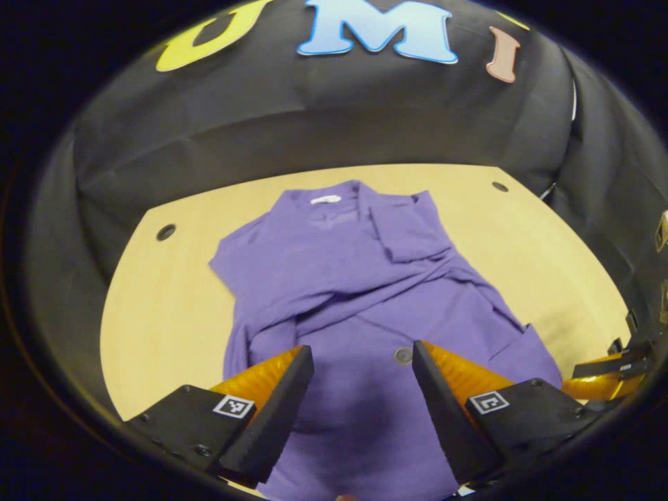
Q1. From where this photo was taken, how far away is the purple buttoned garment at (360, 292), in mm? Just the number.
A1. 262

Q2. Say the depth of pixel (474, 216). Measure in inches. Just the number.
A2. 15.6

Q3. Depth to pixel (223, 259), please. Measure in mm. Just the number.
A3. 330

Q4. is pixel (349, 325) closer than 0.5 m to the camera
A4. yes

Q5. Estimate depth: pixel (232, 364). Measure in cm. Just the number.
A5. 18.1

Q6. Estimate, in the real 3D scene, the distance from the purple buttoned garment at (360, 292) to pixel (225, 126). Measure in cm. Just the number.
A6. 55.1

